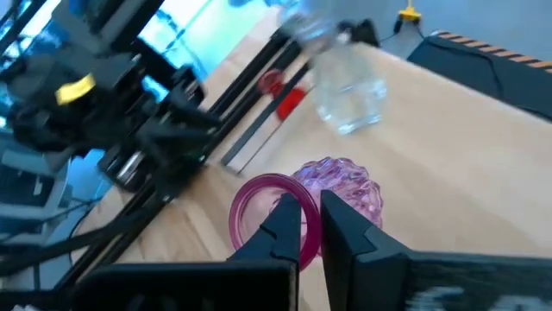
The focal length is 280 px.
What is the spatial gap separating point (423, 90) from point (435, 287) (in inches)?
10.15

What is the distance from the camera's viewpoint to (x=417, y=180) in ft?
0.758

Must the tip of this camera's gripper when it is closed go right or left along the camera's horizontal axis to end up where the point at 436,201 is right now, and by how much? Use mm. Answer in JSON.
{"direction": "right", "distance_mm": 112}

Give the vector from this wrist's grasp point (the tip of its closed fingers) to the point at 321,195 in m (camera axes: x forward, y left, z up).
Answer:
(-0.008, -0.004, 0.004)

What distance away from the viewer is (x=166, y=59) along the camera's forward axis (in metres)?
0.817

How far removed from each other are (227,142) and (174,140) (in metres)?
0.237

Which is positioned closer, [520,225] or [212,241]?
[520,225]

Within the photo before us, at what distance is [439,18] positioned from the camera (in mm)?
1394

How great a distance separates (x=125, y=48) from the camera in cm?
73.8

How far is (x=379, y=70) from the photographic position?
11.32 inches

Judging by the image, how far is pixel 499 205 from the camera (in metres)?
0.198

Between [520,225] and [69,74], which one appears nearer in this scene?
[520,225]

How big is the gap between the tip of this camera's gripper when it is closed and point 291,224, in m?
0.033

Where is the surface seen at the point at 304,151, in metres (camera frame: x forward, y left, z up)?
(0.295, -0.024, 0.005)

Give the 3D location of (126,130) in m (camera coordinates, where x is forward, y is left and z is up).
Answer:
(0.332, 0.185, 0.030)

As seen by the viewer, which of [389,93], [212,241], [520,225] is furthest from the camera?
[212,241]

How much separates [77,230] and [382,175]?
2.479ft

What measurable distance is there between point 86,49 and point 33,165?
1.056 metres

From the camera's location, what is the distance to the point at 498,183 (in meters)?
0.204

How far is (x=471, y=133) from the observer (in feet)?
0.737

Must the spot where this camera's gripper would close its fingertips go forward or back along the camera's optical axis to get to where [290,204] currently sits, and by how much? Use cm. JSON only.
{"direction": "back", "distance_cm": 1.7}

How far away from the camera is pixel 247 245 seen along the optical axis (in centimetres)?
6.5

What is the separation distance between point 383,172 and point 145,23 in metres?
0.765

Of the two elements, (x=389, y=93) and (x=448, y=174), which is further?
(x=389, y=93)

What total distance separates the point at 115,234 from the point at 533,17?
5.623ft

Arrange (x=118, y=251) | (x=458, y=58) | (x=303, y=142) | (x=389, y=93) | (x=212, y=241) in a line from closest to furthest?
1. (x=389, y=93)
2. (x=303, y=142)
3. (x=212, y=241)
4. (x=118, y=251)
5. (x=458, y=58)

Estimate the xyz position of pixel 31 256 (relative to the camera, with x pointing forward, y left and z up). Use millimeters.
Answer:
(475, 430, -172)
